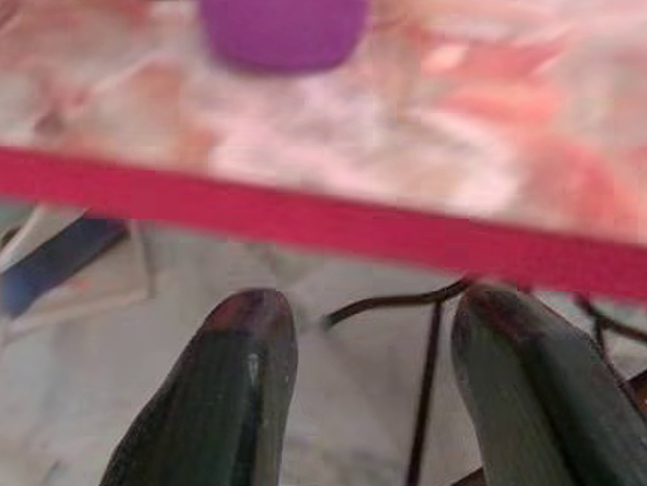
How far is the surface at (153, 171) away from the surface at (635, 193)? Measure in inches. 5.2 inches
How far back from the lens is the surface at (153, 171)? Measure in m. 0.178 metres
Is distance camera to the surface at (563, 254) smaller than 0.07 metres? no
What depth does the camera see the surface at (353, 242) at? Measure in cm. 17.6 centimetres
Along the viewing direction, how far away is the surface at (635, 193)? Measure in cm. 15.6 centimetres
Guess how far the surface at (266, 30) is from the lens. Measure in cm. 21.0 centimetres
